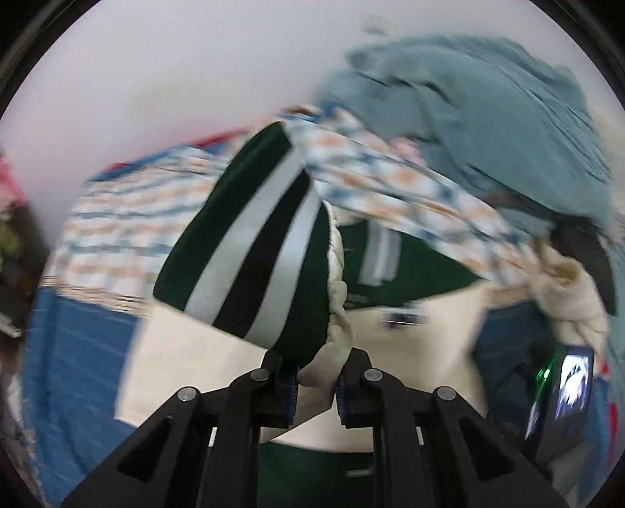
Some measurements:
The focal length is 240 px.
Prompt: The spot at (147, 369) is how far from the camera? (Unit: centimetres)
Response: about 29.9 centimeters

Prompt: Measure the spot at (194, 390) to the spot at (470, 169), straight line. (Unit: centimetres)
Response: about 57.0 centimeters

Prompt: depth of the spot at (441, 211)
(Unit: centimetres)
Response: about 44.6 centimeters

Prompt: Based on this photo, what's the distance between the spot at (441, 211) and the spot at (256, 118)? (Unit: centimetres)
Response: about 70.1 centimeters

